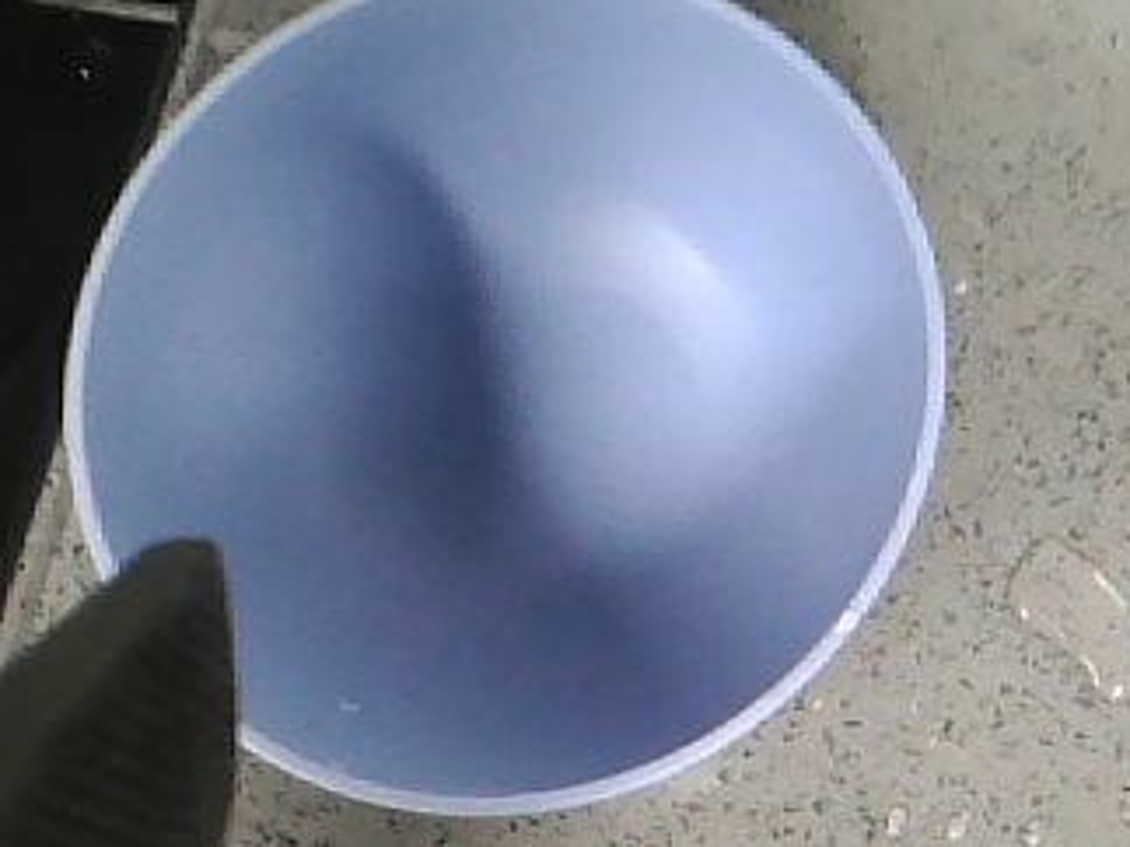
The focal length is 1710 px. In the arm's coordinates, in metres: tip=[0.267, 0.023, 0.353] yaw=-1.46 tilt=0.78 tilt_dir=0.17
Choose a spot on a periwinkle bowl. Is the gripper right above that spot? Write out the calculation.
Periwinkle bowl: at (509, 379)
Spot straight below the gripper: (791, 834)
Error right in the picture ~ -0.054 m
Error up in the picture ~ 0.088 m
Picture right, in the arm's axes = (cos(yaw), sin(yaw)) = (cos(-1.46), sin(-1.46)) = (0.111, -0.994)
Picture up, in the arm's axes = (-sin(yaw), cos(yaw)) = (0.994, 0.111)
Move = error right * picture right + error up * picture up = -0.054 * (0.111, -0.994) + 0.088 * (0.994, 0.111) = (0.081, 0.063) m
Target = tip + move = (0.267, 0.023) + (0.081, 0.063) = (0.348, 0.086) m
Length of the move = sqrt(0.081**2 + 0.063**2) = 0.103 m
Lined up (within 0.02 m)? 0.103 >= 0.02, so no
